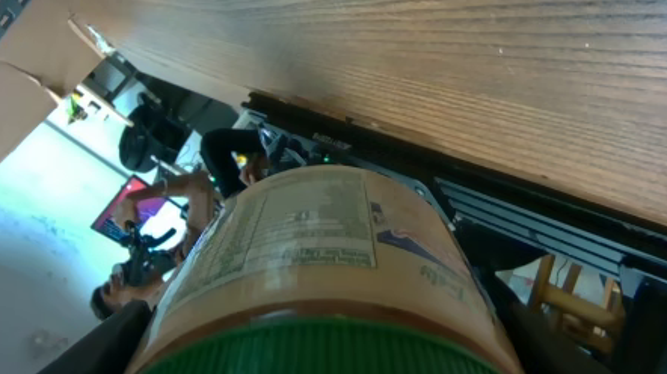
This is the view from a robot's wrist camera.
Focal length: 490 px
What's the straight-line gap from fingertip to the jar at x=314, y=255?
Around 3cm, I'd say.
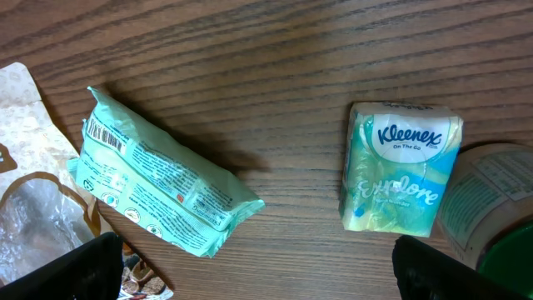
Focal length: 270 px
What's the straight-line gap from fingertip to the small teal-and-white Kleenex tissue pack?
Around 9cm, I'd say.
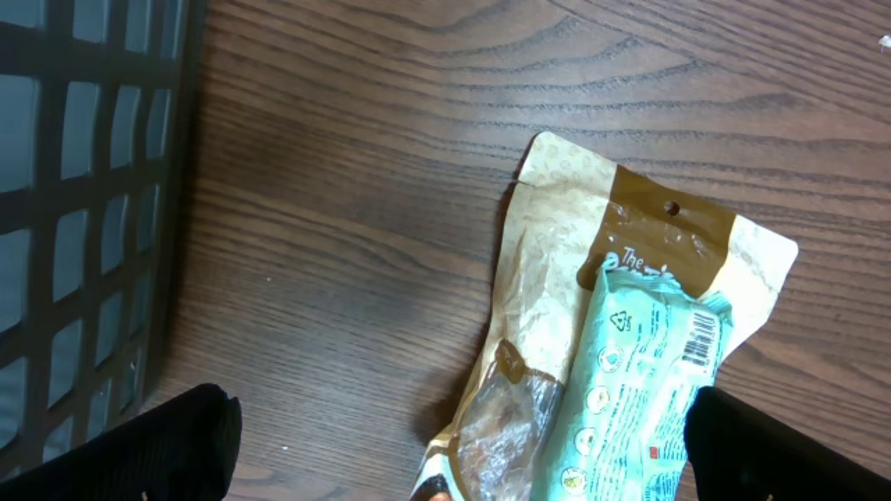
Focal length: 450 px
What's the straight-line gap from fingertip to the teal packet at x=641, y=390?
Around 14cm, I'd say.
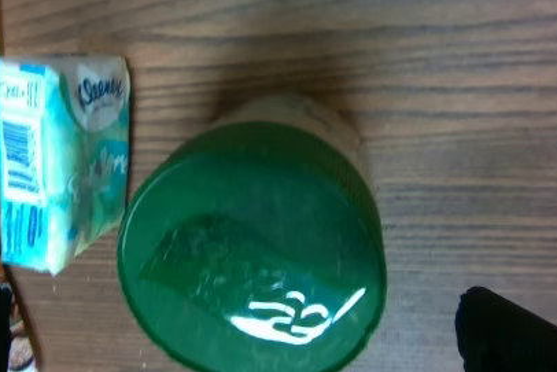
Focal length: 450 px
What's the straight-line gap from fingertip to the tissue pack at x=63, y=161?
Around 9cm, I'd say.
